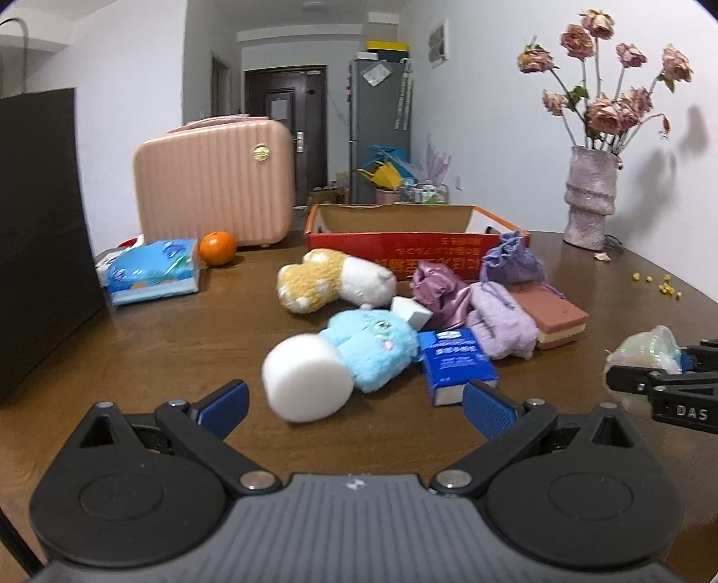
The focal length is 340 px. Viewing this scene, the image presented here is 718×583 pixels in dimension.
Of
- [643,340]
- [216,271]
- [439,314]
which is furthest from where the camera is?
[216,271]

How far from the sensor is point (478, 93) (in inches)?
59.00

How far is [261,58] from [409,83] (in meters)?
2.500

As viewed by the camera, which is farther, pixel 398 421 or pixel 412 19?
pixel 412 19

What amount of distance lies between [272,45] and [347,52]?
1058 mm

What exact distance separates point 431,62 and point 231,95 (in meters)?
2.664

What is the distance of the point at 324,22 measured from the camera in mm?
3290

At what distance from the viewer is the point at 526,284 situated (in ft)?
1.249

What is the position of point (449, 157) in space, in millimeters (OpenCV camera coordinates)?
(617, -952, 2043)

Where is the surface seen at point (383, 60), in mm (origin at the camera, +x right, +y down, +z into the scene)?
(246, -2230, 2542)

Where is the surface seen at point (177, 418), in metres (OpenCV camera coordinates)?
(-0.051, 0.033, 0.081)

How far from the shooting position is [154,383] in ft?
0.865

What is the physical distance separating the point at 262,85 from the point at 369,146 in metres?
2.406

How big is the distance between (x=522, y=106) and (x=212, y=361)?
4.884ft

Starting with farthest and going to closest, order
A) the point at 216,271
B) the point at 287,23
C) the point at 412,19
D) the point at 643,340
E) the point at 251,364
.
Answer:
the point at 287,23 → the point at 412,19 → the point at 216,271 → the point at 251,364 → the point at 643,340

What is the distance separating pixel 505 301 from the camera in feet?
1.033

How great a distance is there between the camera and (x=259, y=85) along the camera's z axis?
3.907 metres

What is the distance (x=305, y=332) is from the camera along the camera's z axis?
13.76 inches

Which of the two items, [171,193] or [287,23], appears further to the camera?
[287,23]

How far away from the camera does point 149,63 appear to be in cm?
186.3

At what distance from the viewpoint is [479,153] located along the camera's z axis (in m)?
1.617

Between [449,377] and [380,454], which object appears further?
[449,377]

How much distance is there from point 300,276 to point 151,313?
21.6 cm
